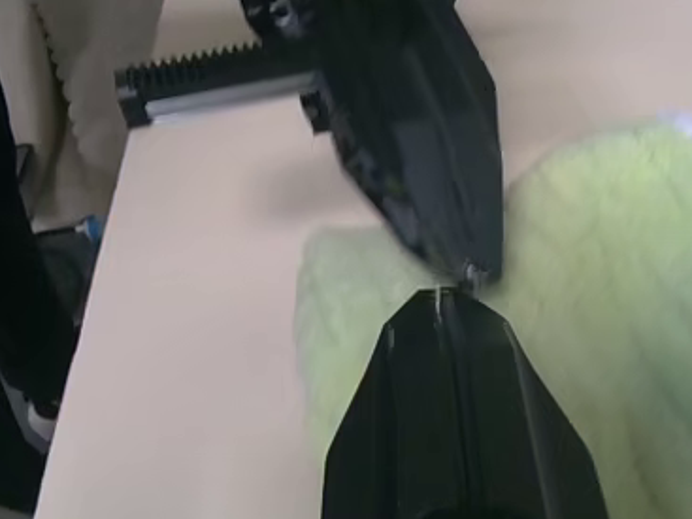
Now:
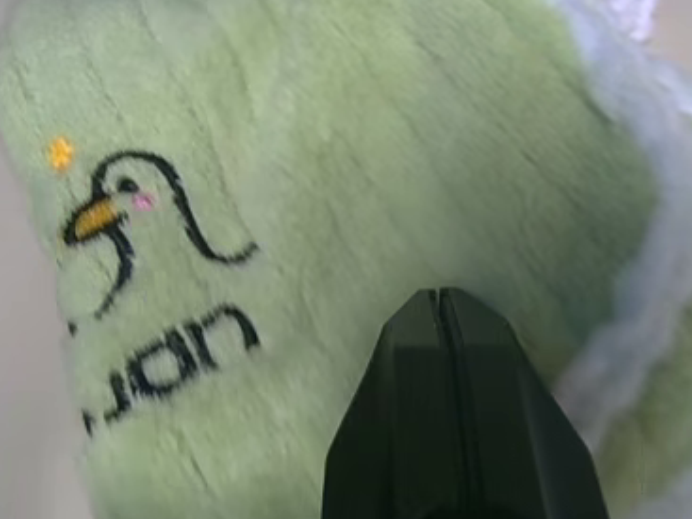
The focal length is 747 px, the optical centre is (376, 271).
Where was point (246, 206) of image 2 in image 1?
hidden
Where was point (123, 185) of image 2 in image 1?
hidden
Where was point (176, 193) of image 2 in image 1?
hidden
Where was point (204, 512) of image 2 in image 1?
out of view
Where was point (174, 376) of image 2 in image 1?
out of view
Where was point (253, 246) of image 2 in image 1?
out of view
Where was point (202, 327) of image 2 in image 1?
out of view
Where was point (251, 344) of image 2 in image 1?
out of view
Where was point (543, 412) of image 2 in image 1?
on the gripper
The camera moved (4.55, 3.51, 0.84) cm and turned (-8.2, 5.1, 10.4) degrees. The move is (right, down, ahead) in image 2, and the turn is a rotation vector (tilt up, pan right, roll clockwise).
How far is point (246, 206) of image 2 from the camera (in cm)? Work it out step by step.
Match in image 1: hidden, so can't triangulate
Depth by eye ≈ 15.0 cm
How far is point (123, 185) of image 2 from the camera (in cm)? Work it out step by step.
Match in image 1: hidden, so can't triangulate
Depth by eye ≈ 15.6 cm
